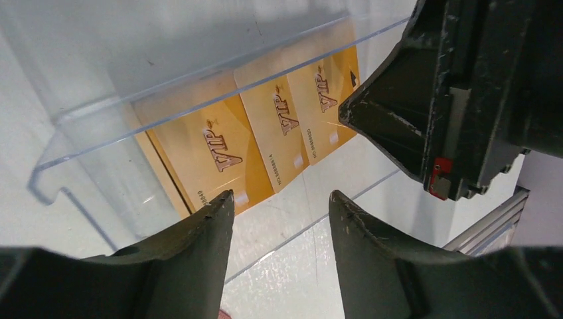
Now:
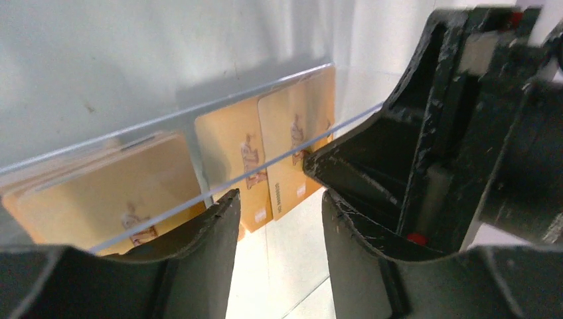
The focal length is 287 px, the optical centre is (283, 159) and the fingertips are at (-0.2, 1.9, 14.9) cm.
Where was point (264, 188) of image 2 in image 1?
[297, 134]
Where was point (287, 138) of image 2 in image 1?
[313, 88]
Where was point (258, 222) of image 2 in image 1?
[297, 168]
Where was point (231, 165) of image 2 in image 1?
[266, 113]
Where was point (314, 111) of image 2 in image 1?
[336, 62]
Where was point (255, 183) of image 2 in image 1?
[289, 129]
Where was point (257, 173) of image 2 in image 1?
[289, 121]
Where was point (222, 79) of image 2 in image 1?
[246, 35]
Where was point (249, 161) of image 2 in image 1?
[281, 109]
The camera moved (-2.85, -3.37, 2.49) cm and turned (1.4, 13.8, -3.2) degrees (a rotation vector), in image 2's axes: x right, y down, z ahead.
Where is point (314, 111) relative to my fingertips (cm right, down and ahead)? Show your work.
Same point in image 1: (336, 62)
Lens distortion: small
Without the rotation = (336, 62) rotated by (-1.4, -13.8, 3.2) degrees = (271, 72)
Shift in x = 271 - 314 = -43 px
Pixels from centre = 271 - 283 = -12 px
Depth = (focal length * move right - pixels from centre * move ahead) / shift = (287 * (-2.85) - (-12) * 2.49) / (-43) = (-817.95 - (-29.88)) / (-43) = -788.07 / (-43) = 18.3 cm
Right of the camera = (x - centre x) * depth / focal length = (314 - 283) * 18.3 / 287 = 2.0 cm
Down from the camera = (y - centre y) * depth / focal length = (111 - 159) * 18.3 / 287 = -3.1 cm
From the fingertips = (right, down, depth) - fingertips = (2.0, -3.1, 18.3) - (-0.2, 1.9, 14.9) = (2.2, -5.0, 3.4) cm
Between the fingers? no
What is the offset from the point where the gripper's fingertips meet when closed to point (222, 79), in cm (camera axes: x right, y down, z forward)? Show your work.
Same point in image 1: (246, 35)
Lens distortion: small
Without the rotation = (246, 35) rotated by (-1.4, -13.8, 3.2) degrees = (180, 32)
Shift in y = 32 - 79 = -47 px
Pixels from centre = 32 - 159 = -127 px
Depth = (focal length * move down - pixels from centre * move ahead) / shift = (287 * (-3.37) - (-127) * 2.49) / (-47) = (-967.19 - (-316.23)) / (-47) = -650.96 / (-47) = 13.9 cm
Right of the camera = (x - centre x) * depth / focal length = (222 - 283) * 13.9 / 287 = -3.0 cm
Down from the camera = (y - centre y) * depth / focal length = (79 - 159) * 13.9 / 287 = -3.9 cm
From the fingertips = (right, down, depth) - fingertips = (-3.0, -3.9, 13.9) - (-0.2, 1.9, 14.9) = (-2.8, -5.8, -1.0) cm
Between the fingers? no
